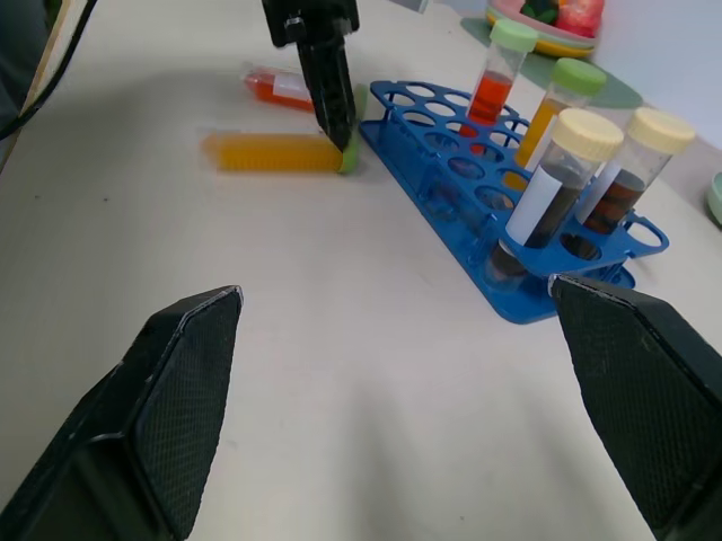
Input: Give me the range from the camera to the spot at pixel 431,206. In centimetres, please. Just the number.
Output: 33.7
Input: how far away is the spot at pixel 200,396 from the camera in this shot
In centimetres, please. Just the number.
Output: 7.5
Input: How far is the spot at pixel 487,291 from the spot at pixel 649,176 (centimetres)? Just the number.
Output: 11.4
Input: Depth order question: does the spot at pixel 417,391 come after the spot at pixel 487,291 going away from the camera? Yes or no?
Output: no
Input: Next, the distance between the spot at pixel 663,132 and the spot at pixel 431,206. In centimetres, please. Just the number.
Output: 14.8
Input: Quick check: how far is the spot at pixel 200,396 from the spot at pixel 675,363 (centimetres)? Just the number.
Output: 7.4
